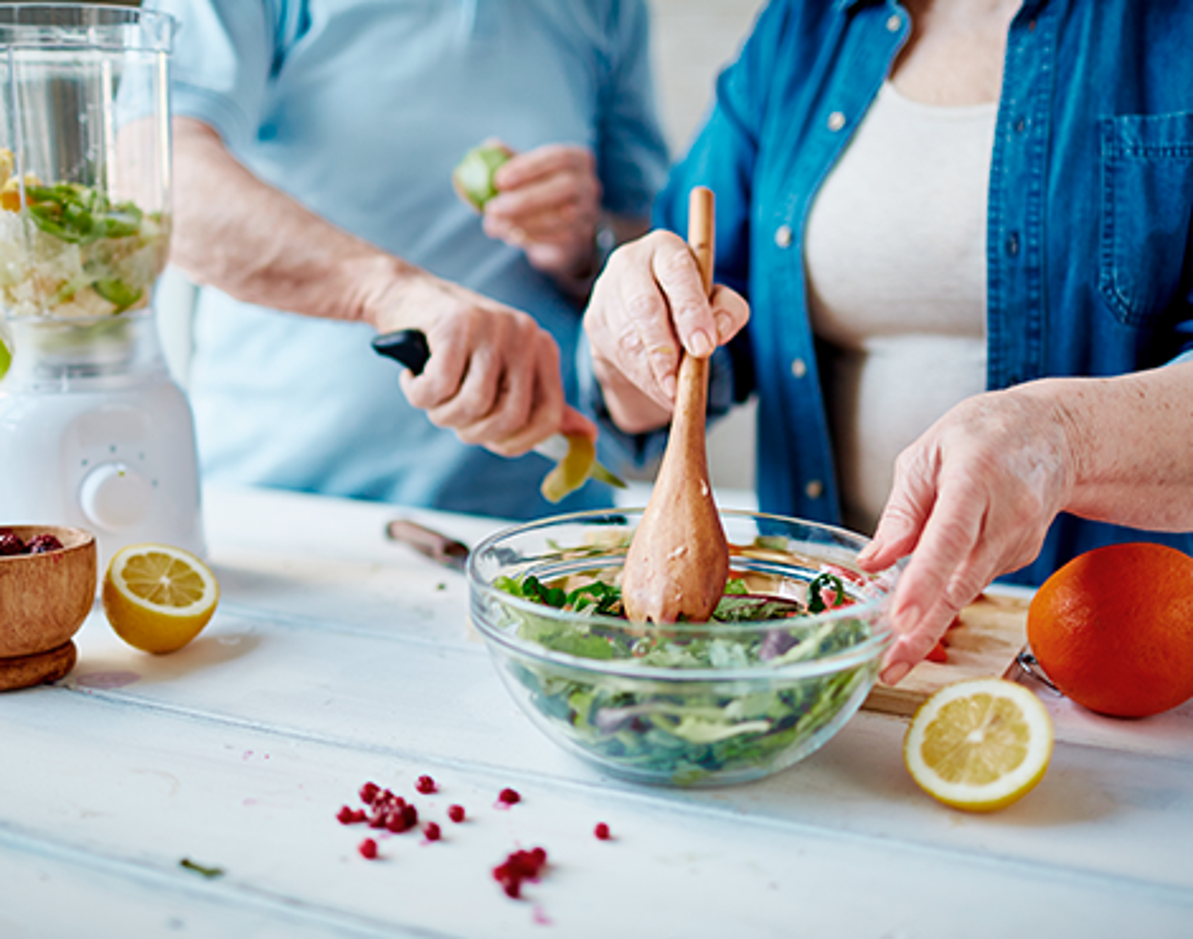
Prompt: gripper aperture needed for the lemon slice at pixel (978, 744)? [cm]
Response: 6.5 cm.

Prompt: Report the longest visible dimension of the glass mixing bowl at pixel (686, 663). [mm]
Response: 196 mm.

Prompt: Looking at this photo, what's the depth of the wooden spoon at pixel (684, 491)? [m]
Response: 0.849 m.

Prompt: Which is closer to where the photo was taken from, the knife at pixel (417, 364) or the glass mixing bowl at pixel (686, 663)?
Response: The glass mixing bowl.

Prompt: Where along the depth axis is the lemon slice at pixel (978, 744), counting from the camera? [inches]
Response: 30.3 in.

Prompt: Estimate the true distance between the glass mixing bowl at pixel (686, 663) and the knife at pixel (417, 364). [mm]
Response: 414 mm.

